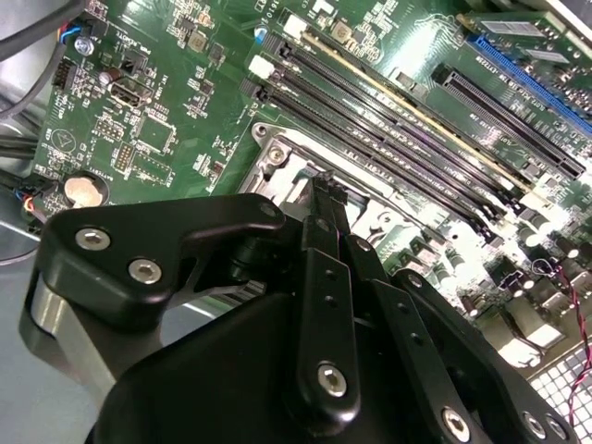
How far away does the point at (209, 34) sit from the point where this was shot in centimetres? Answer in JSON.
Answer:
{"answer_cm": 16.2}
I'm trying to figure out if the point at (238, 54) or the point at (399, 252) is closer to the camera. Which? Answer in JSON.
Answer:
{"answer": "point at (238, 54)"}
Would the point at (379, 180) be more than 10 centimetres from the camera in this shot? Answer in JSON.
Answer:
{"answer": true}
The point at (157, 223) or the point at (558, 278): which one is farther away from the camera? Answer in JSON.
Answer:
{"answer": "point at (558, 278)"}
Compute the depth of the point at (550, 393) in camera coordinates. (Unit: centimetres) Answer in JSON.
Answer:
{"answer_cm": 20.7}
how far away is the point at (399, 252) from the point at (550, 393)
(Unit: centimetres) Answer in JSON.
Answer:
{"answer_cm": 11.6}
